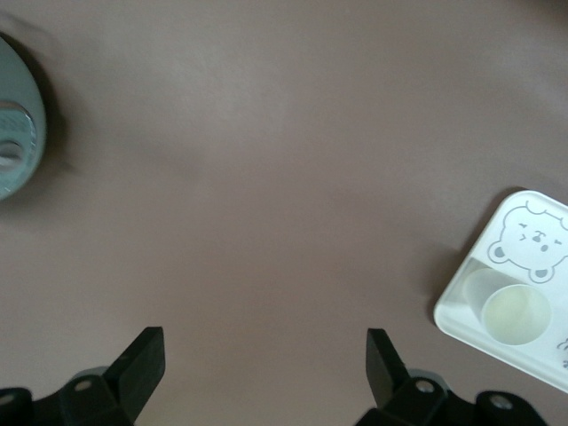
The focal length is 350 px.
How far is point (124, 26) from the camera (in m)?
0.450
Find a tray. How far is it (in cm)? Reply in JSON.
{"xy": [542, 355], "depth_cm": 47.6}
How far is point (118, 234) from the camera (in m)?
0.508
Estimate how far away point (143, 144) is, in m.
0.478
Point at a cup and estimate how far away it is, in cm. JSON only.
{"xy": [512, 312], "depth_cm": 39.3}
